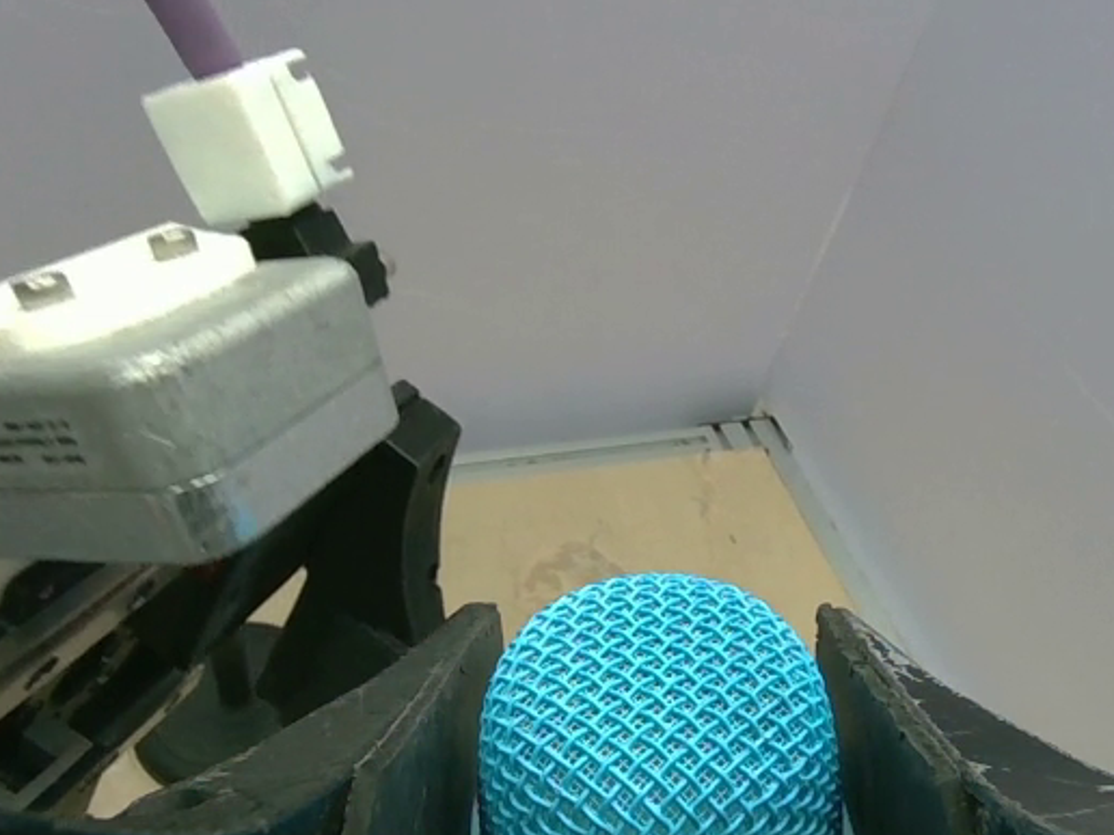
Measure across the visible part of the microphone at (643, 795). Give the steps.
Actual size ≈ 4.3 cm
Edges: (478, 795), (843, 795)
Size in pixels = 843 - 478 = 365 px
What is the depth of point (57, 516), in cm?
10.9
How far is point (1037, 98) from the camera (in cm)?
54.0
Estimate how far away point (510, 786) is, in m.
0.107
